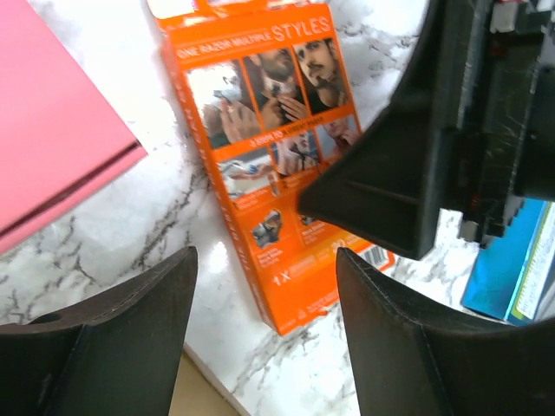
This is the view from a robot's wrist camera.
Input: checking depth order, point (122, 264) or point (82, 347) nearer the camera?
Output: That would be point (82, 347).
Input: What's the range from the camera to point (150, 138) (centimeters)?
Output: Somewhere near 18.1 centimeters.
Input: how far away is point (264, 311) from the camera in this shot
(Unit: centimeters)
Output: I'd estimate 20.8 centimeters.
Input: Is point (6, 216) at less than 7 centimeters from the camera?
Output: Nope
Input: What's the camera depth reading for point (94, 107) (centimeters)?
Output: Maybe 14.6 centimeters.
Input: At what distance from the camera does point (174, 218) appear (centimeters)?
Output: Approximately 19.0 centimeters.
